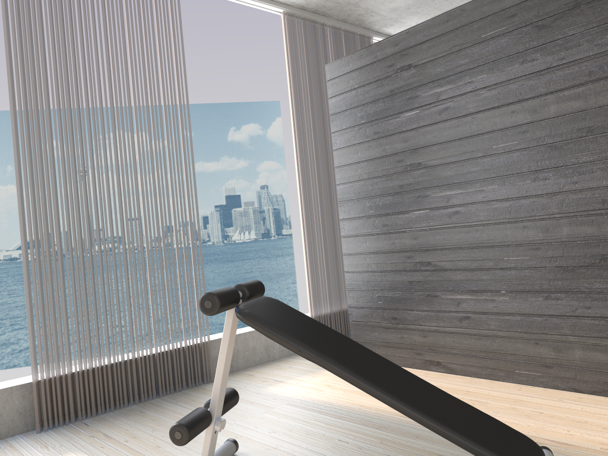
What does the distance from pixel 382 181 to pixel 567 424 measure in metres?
1.79

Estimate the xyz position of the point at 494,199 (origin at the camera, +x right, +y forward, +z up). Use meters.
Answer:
(1.06, 2.92, 0.16)

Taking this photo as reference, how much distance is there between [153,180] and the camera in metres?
3.35

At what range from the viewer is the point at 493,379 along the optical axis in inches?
118

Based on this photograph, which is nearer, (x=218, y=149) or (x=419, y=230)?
(x=419, y=230)

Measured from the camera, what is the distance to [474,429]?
1693 mm

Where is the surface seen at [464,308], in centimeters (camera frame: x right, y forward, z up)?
(94, 309, -47)

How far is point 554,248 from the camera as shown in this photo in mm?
2692

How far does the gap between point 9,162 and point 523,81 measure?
108ft

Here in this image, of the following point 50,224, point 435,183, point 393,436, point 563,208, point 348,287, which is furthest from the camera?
point 348,287

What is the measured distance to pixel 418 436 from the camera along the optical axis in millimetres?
2290

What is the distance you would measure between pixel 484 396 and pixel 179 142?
7.89 feet

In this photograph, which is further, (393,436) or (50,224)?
(50,224)

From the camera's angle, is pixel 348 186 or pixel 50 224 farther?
pixel 348 186

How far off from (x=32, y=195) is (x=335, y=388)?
2.03 meters

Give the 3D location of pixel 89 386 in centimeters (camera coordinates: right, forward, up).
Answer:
(-125, 307, -92)

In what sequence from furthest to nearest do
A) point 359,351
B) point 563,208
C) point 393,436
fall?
1. point 563,208
2. point 393,436
3. point 359,351

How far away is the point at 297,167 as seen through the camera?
13.8 feet

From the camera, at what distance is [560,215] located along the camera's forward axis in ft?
8.73

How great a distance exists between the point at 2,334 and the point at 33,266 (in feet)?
104

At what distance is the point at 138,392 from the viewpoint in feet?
10.6

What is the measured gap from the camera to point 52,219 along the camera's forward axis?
2.96 metres

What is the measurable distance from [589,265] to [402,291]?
3.82 ft
